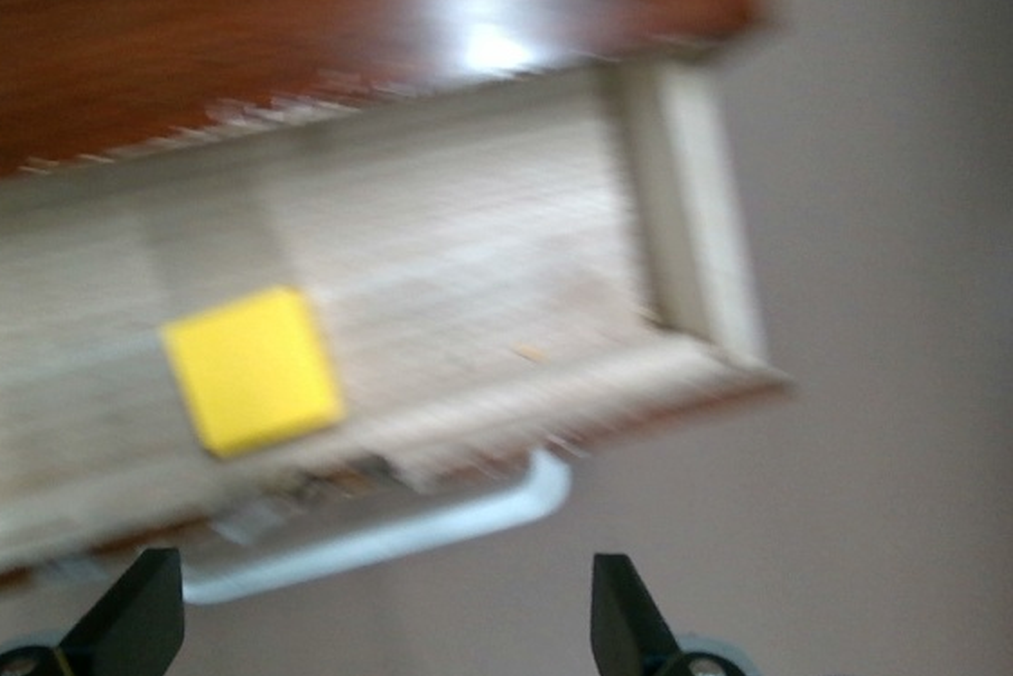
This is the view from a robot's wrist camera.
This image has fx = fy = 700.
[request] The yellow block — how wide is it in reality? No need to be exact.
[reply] 5 centimeters
